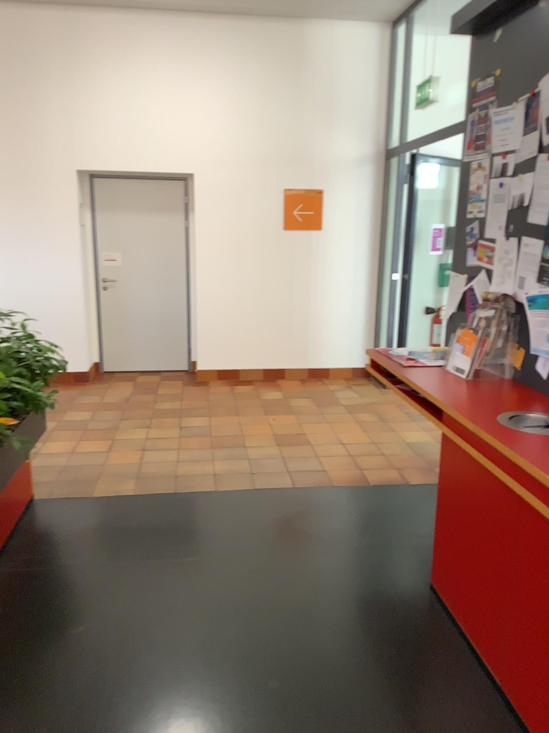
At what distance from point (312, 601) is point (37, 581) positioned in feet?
4.06

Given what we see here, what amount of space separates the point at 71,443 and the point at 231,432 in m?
1.19

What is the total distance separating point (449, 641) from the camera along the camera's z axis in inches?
94.3

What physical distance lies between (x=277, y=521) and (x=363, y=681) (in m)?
1.23

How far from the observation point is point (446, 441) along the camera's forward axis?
2605mm

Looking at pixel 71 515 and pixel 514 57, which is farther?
pixel 71 515

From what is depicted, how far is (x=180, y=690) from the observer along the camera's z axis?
83.9 inches

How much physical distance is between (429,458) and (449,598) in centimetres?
186

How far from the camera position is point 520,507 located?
195 cm

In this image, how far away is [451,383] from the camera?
2.85 metres

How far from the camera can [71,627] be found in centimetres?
244

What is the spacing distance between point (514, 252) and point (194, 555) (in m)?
2.16

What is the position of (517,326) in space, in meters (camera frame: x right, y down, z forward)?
(1.17, -0.15, 2.89)

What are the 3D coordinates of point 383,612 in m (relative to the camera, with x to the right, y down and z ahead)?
(0.46, 1.07, 2.57)

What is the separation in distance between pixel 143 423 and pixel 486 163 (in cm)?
318

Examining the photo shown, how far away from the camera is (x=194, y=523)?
330 cm

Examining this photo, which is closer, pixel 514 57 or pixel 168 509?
pixel 514 57

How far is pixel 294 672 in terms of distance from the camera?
2.22 meters

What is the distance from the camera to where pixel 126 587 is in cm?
271

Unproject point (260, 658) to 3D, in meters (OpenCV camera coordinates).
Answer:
(-0.05, 1.13, 2.28)
